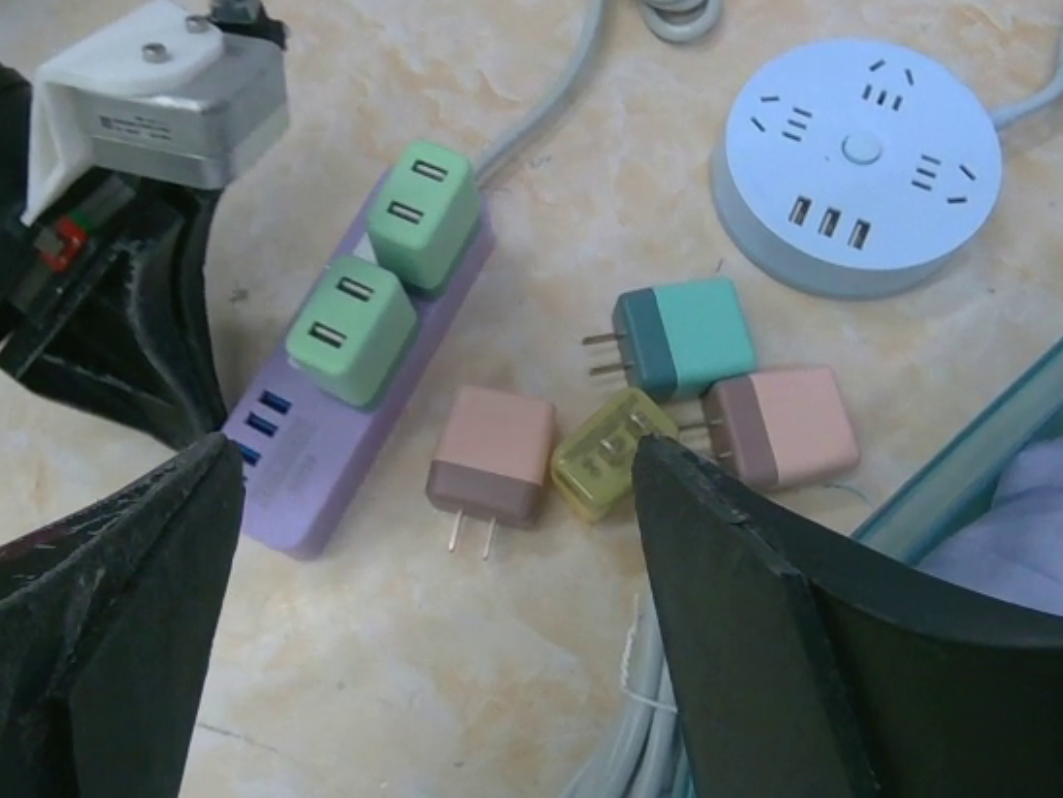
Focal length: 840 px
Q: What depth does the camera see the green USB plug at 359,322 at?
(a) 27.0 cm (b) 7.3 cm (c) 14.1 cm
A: (a) 27.0 cm
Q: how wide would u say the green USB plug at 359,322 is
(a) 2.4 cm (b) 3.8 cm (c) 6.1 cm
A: (b) 3.8 cm
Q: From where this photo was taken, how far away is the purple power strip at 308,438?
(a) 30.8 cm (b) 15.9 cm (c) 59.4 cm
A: (a) 30.8 cm
